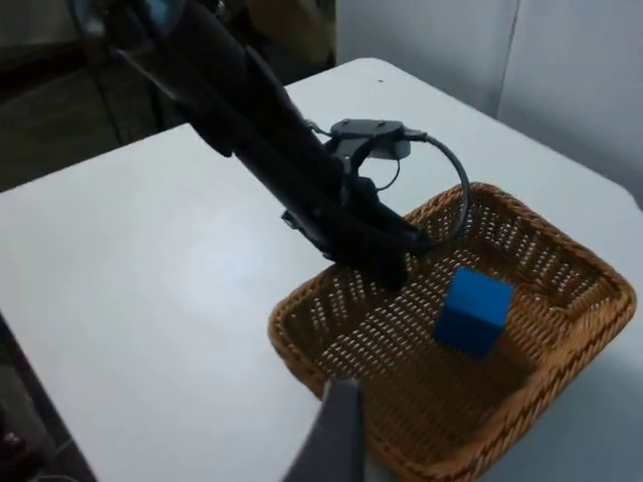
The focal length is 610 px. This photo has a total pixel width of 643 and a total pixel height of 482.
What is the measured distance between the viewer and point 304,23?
2021 millimetres

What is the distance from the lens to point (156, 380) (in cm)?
57.5

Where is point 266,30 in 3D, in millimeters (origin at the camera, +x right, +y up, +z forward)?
(-193, 823, 2221)

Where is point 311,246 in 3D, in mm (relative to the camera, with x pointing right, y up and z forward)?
(-10, 14, 712)

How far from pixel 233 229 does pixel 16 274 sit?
240 mm

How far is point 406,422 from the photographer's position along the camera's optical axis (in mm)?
532

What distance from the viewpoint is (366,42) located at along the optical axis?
1170 millimetres

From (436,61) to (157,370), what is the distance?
0.729m

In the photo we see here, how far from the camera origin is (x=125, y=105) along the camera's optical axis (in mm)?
2326

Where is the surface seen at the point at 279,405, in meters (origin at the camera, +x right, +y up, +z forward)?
(-0.037, -0.134, 0.558)

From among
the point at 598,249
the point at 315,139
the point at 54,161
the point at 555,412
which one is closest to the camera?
the point at 315,139

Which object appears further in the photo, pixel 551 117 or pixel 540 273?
pixel 551 117

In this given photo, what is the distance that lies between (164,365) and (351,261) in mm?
212

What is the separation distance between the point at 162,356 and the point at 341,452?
53.4cm

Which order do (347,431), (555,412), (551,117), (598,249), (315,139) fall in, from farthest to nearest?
(551,117)
(598,249)
(555,412)
(315,139)
(347,431)

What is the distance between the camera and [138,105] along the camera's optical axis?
91.63 inches

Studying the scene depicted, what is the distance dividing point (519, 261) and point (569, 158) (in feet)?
1.171

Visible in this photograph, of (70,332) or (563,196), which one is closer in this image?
(70,332)

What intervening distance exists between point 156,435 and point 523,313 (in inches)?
14.61

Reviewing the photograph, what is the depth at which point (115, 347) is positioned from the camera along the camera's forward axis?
60.2 centimetres

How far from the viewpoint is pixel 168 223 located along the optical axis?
2.420 feet

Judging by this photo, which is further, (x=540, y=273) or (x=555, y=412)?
(x=540, y=273)

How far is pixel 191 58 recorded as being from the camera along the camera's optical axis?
1.161 ft
